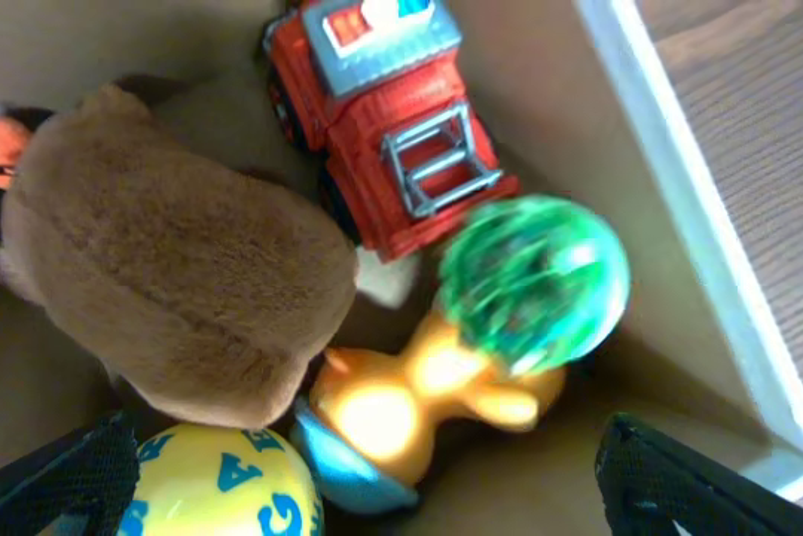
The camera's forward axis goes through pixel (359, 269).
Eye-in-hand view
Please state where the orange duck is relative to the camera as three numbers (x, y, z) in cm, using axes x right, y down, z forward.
(2.1, 4.1, 16.0)

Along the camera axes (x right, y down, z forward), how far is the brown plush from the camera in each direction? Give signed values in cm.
(-4.3, 0.3, 11.5)

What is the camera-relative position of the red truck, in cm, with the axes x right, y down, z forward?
(1.0, -4.1, 13.9)

